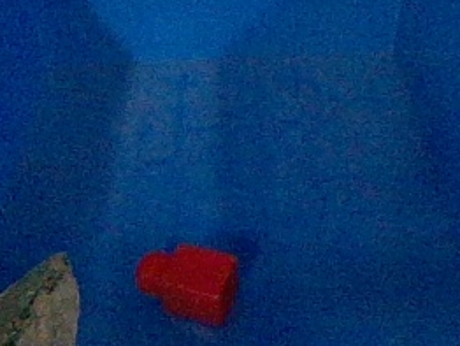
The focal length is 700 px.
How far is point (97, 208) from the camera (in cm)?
49.8
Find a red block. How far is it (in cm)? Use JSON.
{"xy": [195, 283], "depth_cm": 40.7}
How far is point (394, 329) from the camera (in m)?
0.425
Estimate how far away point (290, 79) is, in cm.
61.6
